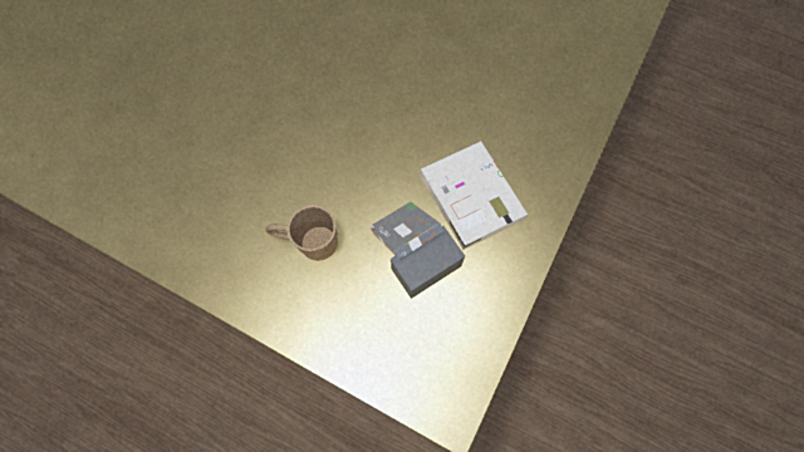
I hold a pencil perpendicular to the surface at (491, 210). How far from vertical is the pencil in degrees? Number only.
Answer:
0
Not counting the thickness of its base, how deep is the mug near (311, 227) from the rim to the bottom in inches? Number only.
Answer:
3
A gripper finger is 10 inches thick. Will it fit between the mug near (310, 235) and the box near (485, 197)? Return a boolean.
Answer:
false
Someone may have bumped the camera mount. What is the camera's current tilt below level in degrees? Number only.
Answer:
70
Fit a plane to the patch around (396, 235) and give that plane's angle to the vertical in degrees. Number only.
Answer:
47
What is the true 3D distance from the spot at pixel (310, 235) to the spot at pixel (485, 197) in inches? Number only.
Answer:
11
